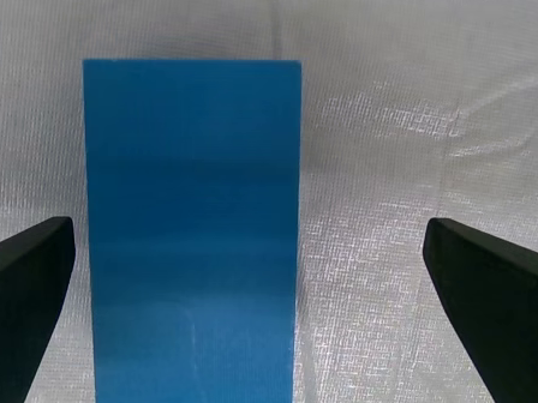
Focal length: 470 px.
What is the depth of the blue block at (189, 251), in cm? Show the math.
Physical size ≈ 3.9 cm
Edge pixels: (90, 251), (296, 251)
Size in pixels = 296 - 90 = 206 px
Depth = focal length · physical size / size in pixels = 470 · 3.9 / 206 = 8.9 cm
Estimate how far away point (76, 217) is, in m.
0.124
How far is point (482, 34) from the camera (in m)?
0.129
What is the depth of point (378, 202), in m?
0.133
